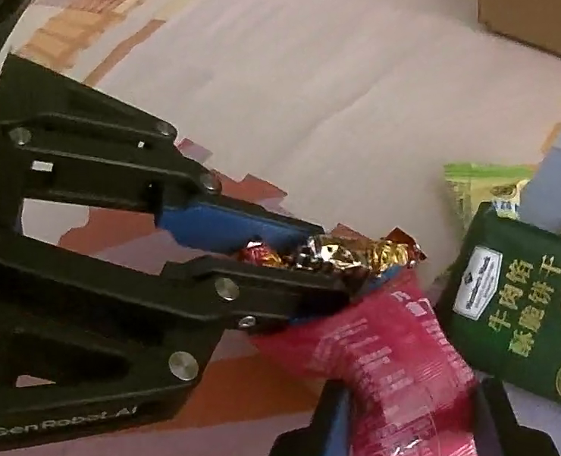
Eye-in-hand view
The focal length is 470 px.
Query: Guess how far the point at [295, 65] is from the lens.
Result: About 9.6 in.
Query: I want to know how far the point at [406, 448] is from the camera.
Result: About 4.1 in.
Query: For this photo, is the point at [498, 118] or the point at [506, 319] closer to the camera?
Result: The point at [506, 319].
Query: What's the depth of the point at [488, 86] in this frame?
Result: About 7.6 in.
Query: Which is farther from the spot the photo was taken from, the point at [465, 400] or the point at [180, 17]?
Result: The point at [180, 17].
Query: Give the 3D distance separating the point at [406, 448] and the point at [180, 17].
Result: About 12.8 in.
